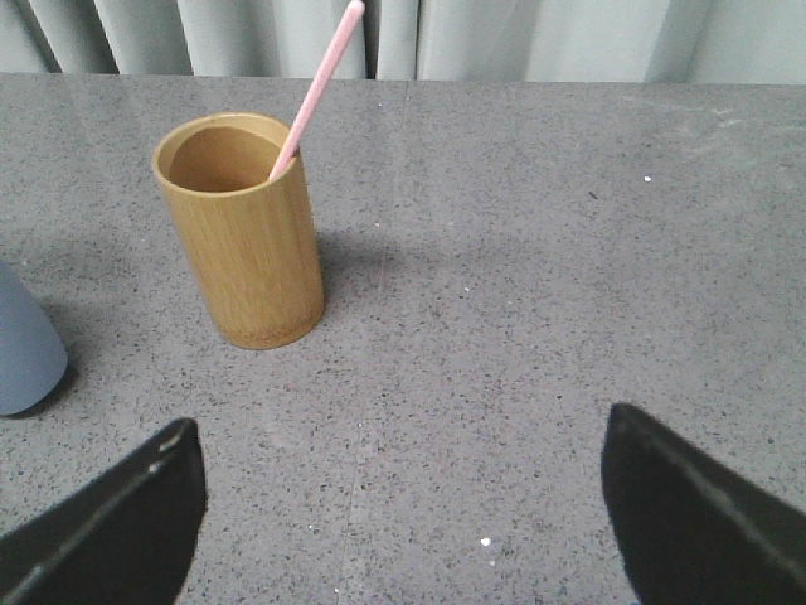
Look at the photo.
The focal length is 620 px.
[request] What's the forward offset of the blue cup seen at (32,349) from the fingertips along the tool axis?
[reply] roughly 23 centimeters
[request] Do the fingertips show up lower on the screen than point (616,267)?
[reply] yes
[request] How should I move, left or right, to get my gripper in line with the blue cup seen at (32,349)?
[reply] left
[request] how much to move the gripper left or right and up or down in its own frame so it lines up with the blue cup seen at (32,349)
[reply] 22 centimeters to the left / 9 centimeters down
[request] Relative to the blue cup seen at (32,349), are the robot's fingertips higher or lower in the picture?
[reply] lower
